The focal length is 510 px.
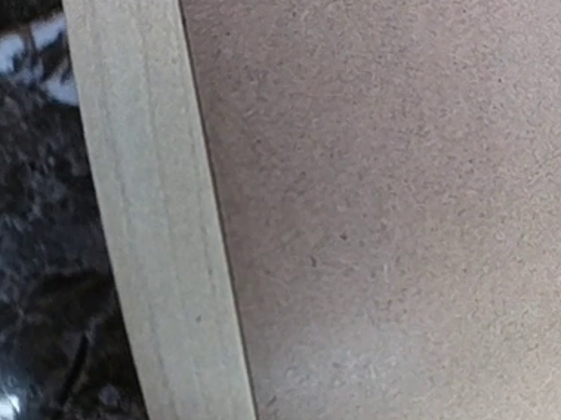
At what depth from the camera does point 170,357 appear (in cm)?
7.8

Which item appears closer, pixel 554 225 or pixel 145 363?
pixel 145 363

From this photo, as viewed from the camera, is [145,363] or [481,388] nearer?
[145,363]

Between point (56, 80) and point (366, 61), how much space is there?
0.060 meters

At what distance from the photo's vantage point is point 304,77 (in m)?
0.087

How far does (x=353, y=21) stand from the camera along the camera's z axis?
0.090 meters

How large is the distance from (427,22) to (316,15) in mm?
24

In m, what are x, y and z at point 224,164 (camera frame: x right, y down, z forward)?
(-0.009, -0.007, 0.083)

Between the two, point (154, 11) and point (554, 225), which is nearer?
point (154, 11)

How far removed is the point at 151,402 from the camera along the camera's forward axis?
7.8 cm

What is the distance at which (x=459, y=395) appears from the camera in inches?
3.96

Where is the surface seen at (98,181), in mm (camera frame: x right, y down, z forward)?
(-28, -5, 74)

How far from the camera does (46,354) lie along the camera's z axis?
9.5 cm

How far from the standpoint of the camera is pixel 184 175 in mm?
78

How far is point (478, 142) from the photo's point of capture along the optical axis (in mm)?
99

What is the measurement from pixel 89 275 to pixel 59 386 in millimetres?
26

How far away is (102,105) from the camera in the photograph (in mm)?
74

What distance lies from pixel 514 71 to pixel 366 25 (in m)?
0.037

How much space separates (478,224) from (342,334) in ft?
0.120

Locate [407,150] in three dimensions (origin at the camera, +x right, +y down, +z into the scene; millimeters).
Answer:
(24, -11, 94)
